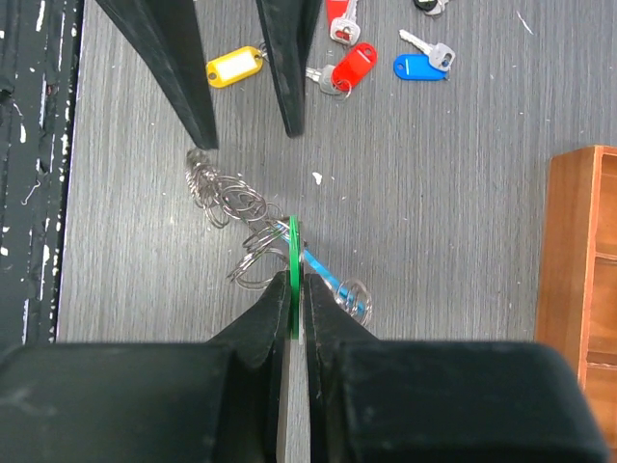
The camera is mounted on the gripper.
Could you tell me whether the red tag at [361, 60] would fit into a gap 1 cm wide? Write 1 for yes and 0 for no.

0

Compute the norm of the vector from the blue-tagged key at [410, 67] to the red tag at [361, 60]. Reply in plain English.

4.4 cm or so.

